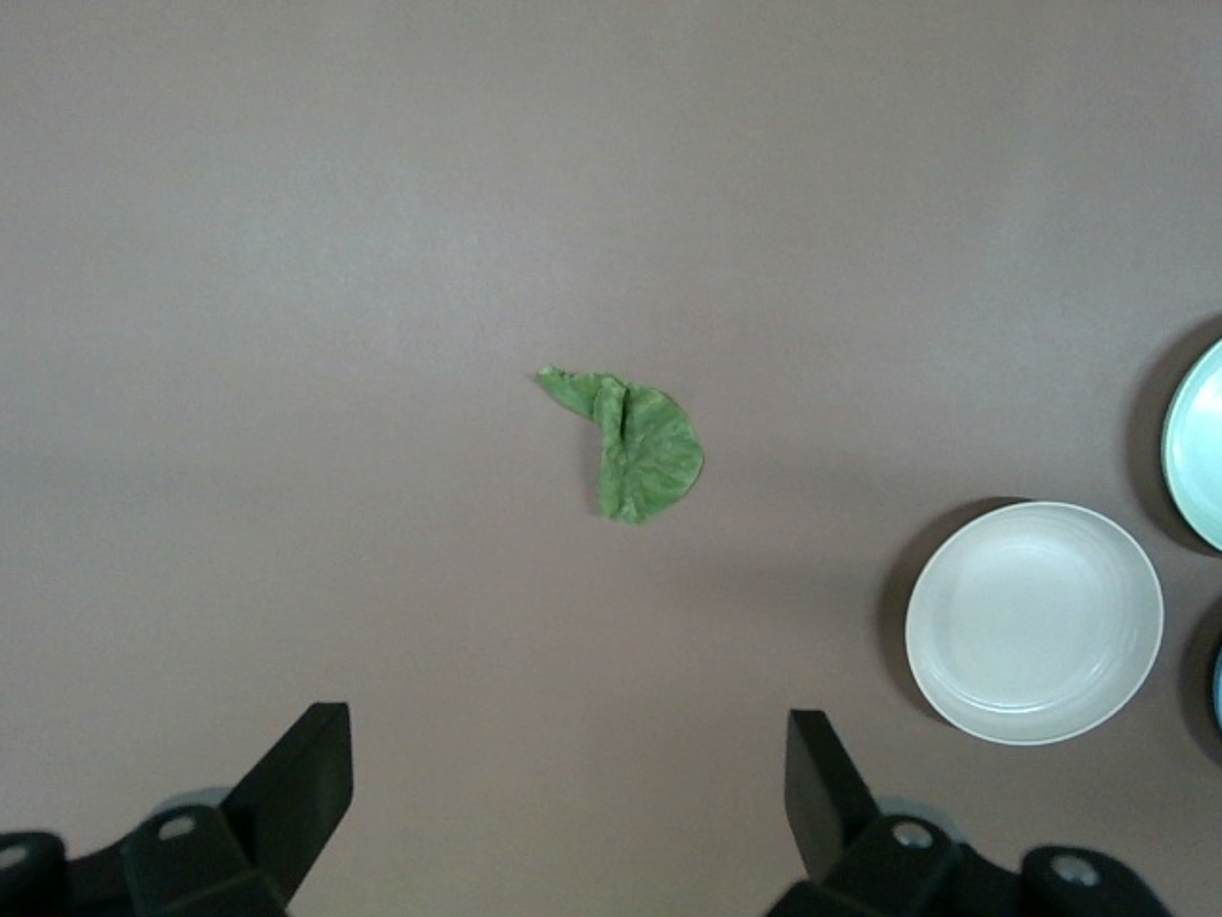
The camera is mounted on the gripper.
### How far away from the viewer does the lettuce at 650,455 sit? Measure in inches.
22.9 in

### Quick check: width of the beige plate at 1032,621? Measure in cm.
20.2 cm

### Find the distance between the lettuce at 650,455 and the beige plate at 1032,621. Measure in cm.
33.5 cm

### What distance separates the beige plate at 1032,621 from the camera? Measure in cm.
59.1 cm

